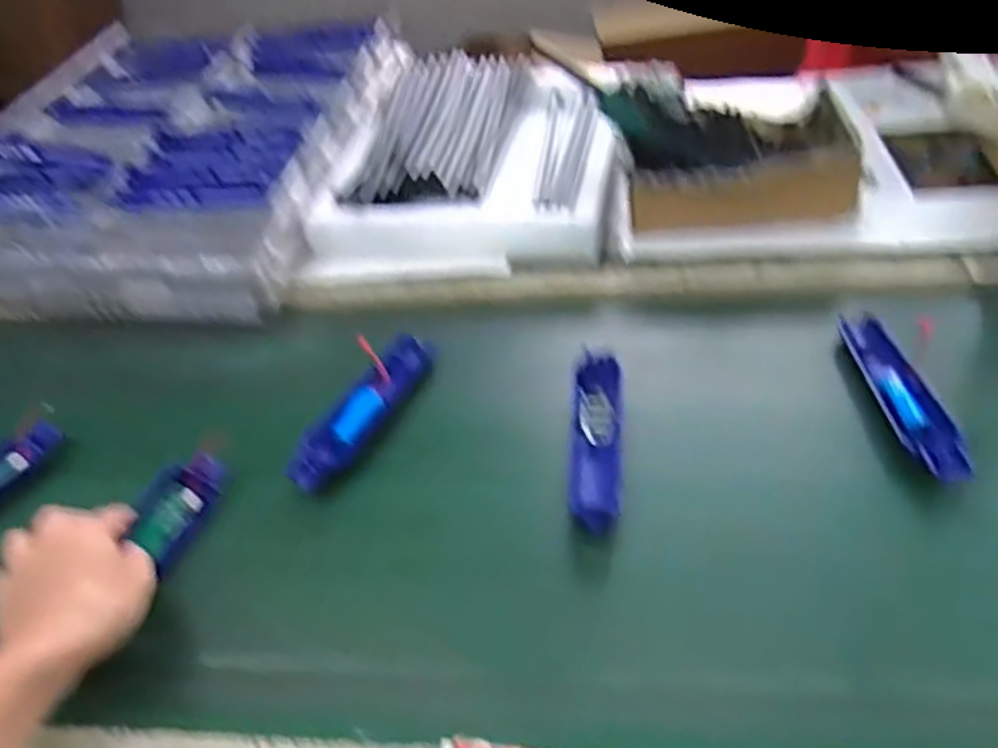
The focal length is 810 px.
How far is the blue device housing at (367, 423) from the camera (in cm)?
62.6
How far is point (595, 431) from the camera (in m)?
0.567
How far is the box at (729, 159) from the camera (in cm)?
77.7
